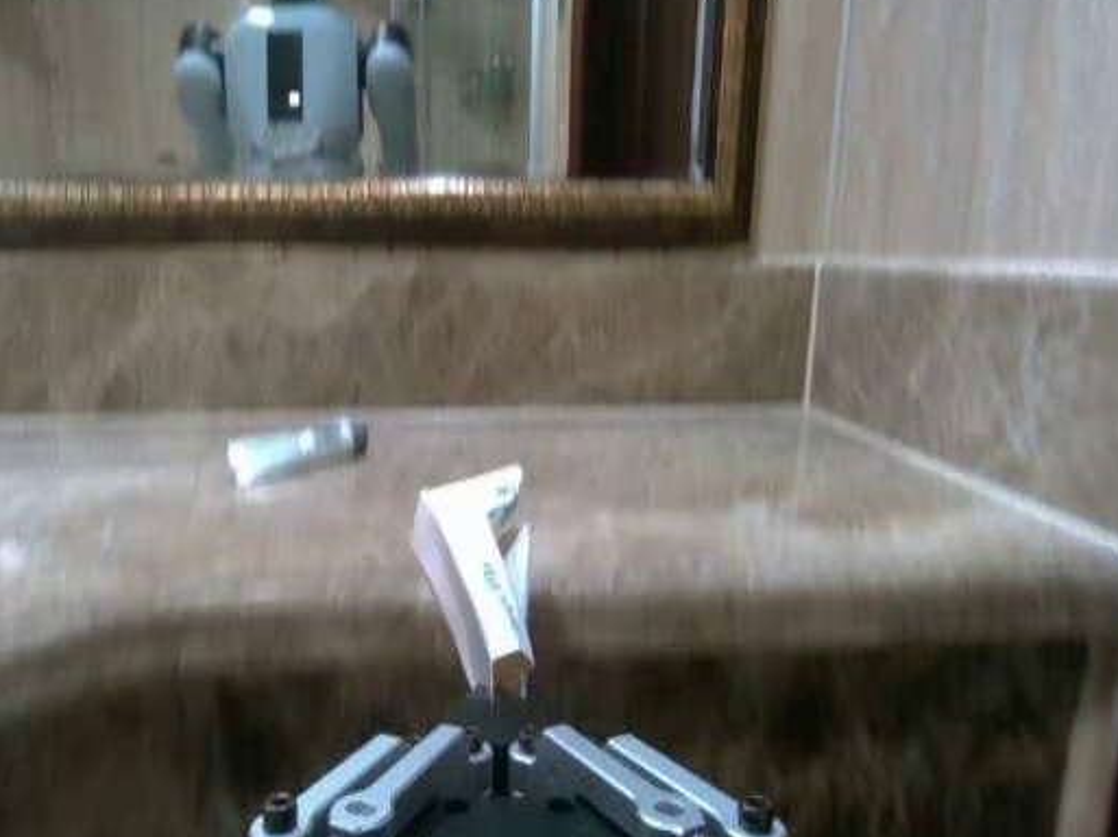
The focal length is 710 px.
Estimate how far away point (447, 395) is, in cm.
76.0
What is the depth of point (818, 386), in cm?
76.0
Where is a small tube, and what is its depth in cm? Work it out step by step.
Pixel: (299, 452)
Edge pixels: (230, 466), (367, 438)
Apparent span = sqrt((367 - 230)^2 + (466 - 438)^2) = 140 px
True span ≈ 11.6 cm
Distance = focal length * true span / apparent span = 710 * 11.6 / 140 = 58.8 cm
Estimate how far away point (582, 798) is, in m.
0.155
